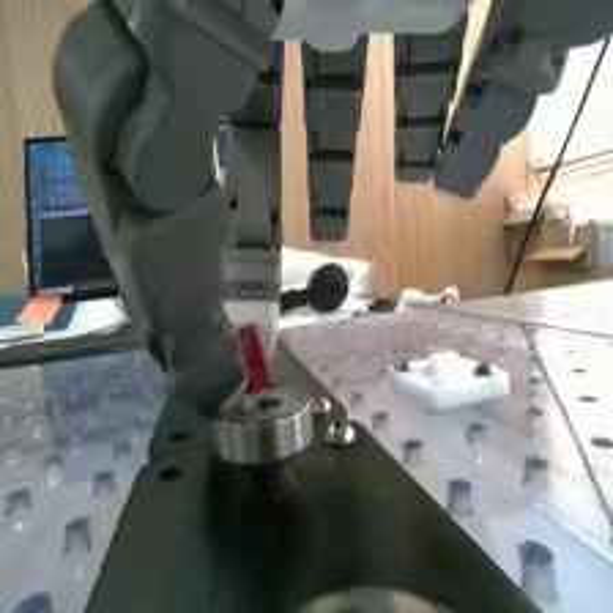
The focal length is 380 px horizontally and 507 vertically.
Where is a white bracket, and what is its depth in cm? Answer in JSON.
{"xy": [450, 381], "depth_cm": 15.4}
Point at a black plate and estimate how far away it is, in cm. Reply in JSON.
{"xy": [294, 526], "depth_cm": 7.7}
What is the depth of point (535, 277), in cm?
292.1
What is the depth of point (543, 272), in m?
2.85
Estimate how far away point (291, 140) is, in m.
2.56
